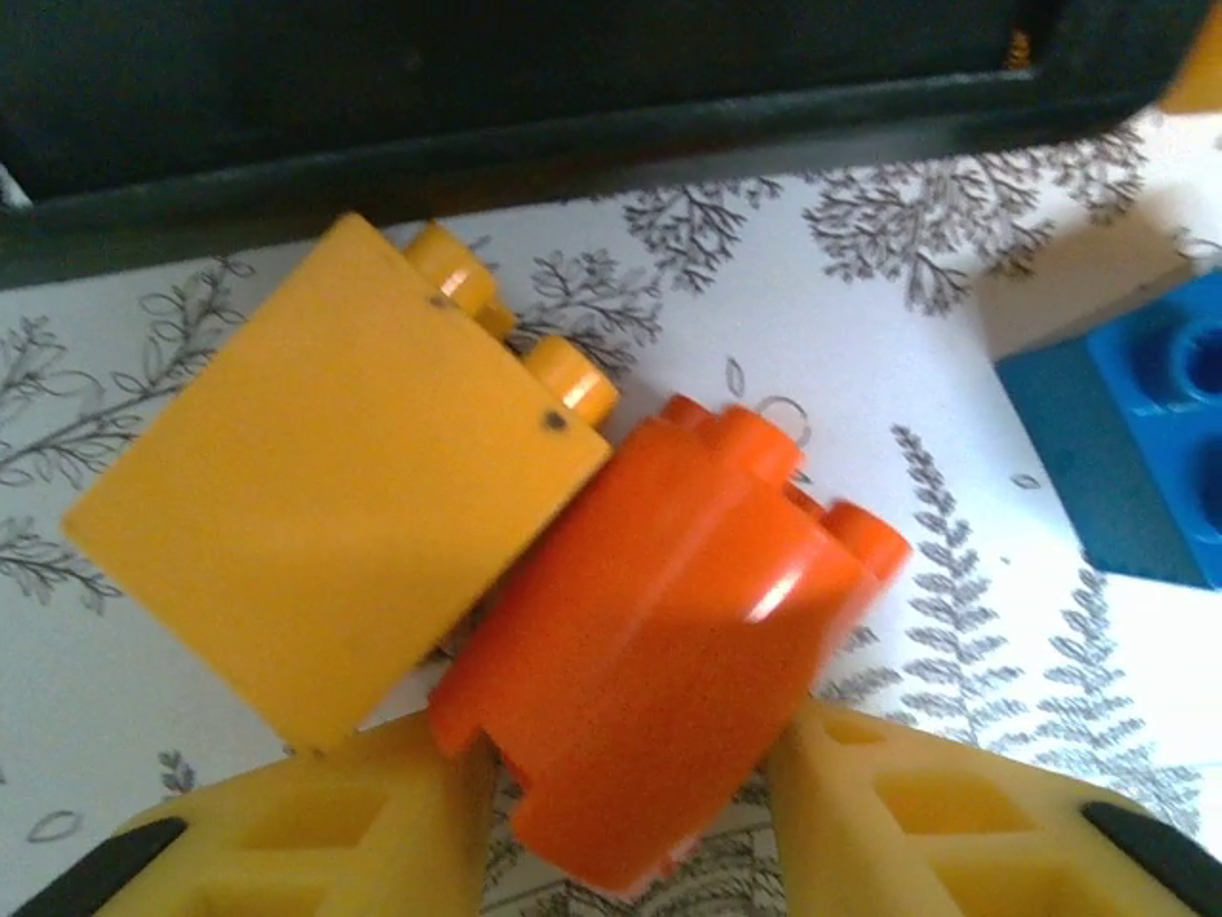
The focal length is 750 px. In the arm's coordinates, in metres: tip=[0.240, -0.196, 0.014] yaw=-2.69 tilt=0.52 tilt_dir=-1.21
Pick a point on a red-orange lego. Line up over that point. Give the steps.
Red-orange lego: at (652, 648)
Where the gripper would land: (631, 731)
Error right in the picture: about 0.001 m
Error up in the picture: about 0.015 m
Picture right, in the arm's axes = (cos(yaw), sin(yaw)) = (cos(-2.69), sin(-2.69)) = (-0.900, -0.436)
Picture up, in the arm's axes = (-sin(yaw), cos(yaw)) = (0.436, -0.900)
Move = error right * picture right + error up * picture up = 0.001 * (-0.900, -0.436) + 0.015 * (0.436, -0.900) = (0.006, -0.014) m
Target = tip + move = (0.240, -0.196) + (0.006, -0.014) = (0.246, -0.210) m
Length of the move = sqrt(0.006^2 + (-0.014)^2) = 0.015 m
Lined up to begin with (within 0.02 m)? 0.015 < 0.02, so yes
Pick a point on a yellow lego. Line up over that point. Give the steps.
Yellow lego: at (363, 459)
Where the gripper would land: (631, 731)
Error right in the picture: about -0.025 m
Error up in the picture: about 0.033 m
Picture right, in the arm's axes = (cos(yaw), sin(yaw)) = (cos(-2.69), sin(-2.69)) = (-0.900, -0.436)
Picture up, in the arm's axes = (-sin(yaw), cos(yaw)) = (0.436, -0.900)
Move = error right * picture right + error up * picture up = -0.025 * (-0.900, -0.436) + 0.033 * (0.436, -0.900) = (0.037, -0.019) m
Target = tip + move = (0.240, -0.196) + (0.037, -0.019) = (0.277, -0.215) m
Length of the move = sqrt(0.037^2 + (-0.019)^2) = 0.042 m
Lined up to begin with (within 0.02 m)? 0.042 >= 0.02, so no
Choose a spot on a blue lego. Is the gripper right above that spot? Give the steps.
Blue lego: at (1117, 402)
Where the gripper would land: (631, 731)
Error right in the picture: about 0.051 m
Error up in the picture: about 0.040 m
Picture right, in the arm's axes = (cos(yaw), sin(yaw)) = (cos(-2.69), sin(-2.69)) = (-0.900, -0.436)
Picture up, in the arm's axes = (-sin(yaw), cos(yaw)) = (0.436, -0.900)
Move = error right * picture right + error up * picture up = 0.051 * (-0.900, -0.436) + 0.040 * (0.436, -0.900) = (-0.028, -0.058) m
Target = tip + move = (0.240, -0.196) + (-0.028, -0.058) = (0.212, -0.254) m
Length of the move = sqrt((-0.028)^2 + (-0.058)^2) = 0.064 m
Lined up (within 0.02 m)? 0.064 >= 0.02, so no
